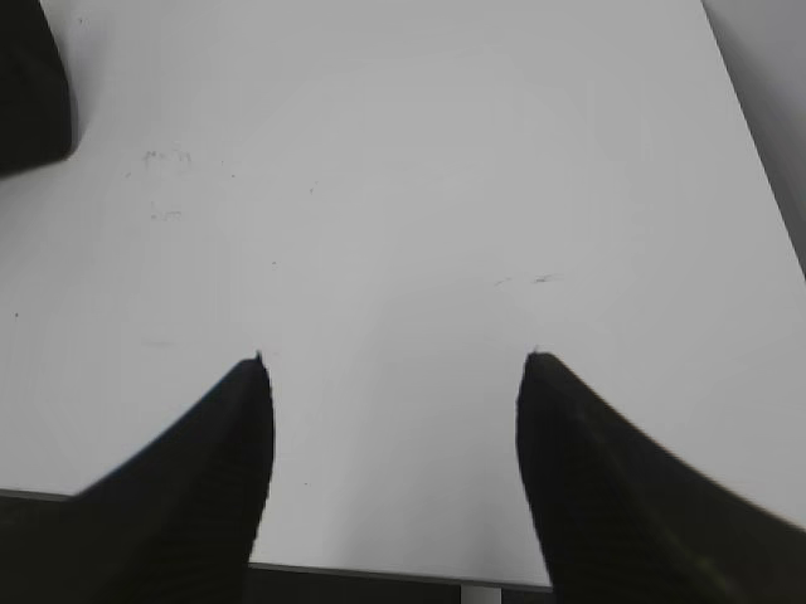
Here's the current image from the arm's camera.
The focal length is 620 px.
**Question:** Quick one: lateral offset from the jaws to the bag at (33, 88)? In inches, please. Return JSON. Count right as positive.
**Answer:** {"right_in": -8.9}

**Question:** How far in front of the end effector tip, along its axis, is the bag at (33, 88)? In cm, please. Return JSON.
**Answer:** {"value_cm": 31.7}

